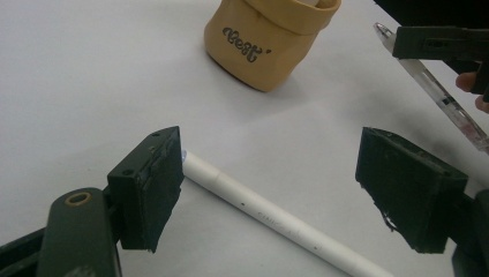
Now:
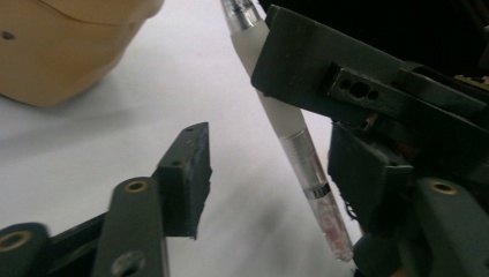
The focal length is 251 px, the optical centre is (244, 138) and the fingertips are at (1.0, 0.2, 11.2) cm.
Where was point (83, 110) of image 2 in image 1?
[284, 92]
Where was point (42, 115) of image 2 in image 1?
[266, 97]
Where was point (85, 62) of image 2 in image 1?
[295, 58]
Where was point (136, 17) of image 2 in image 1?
[319, 29]
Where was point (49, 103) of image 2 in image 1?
[271, 88]
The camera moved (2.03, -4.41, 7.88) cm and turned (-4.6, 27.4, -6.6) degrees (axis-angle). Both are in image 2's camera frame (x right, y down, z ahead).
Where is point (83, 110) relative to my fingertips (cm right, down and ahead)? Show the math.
Same point in image 1: (284, 92)
Lens distortion: small
Corrected for the turn = (284, 92) rotated by (4.6, -27.4, 6.6) degrees = (167, 66)
Shift in x = 167 − 83 = 84 px
Pixels from centre = 167 − 244 = -77 px
Depth = (focal length × move right − pixels from centre × move ahead) / shift = (251 × 2.03 − (-77) × 7.88) / 84 = (509.53 − (-606.76)) / 84 = 1116.29 / 84 = 13.3 cm
Right of the camera = (x − centre x) × depth / focal length = (83 − 244) × 13.3 / 251 = -8.5 cm
Down from the camera = (y − centre y) × depth / focal length = (110 − 138) × 13.3 / 251 = -1.5 cm
From the fingertips = (right, down, depth) − fingertips = (-8.5, -1.5, 13.3) − (1.0, 0.2, 11.2) = (-9.5, -1.7, 2.1) cm
Between the fingers? no
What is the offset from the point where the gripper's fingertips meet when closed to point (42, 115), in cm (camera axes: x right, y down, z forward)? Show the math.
Same point in image 1: (266, 97)
Lens distortion: small
Corrected for the turn = (266, 97) rotated by (4.6, -27.4, 6.6) degrees = (147, 67)
Shift in x = 147 − 42 = 105 px
Pixels from centre = 147 − 244 = -97 px
Depth = (focal length × move right − pixels from centre × move ahead) / shift = (251 × 2.03 − (-97) × 7.88) / 105 = (509.53 − (-764.36)) / 105 = 1273.89 / 105 = 12.1 cm
Right of the camera ≈ -9.9 cm
Down from the camera ≈ -1.1 cm
From the fingertips = (right, down, depth) − fingertips = (-9.9, -1.1, 12.1) − (1.0, 0.2, 11.2) = (-10.9, -1.3, 0.9) cm
Between the fingers? no
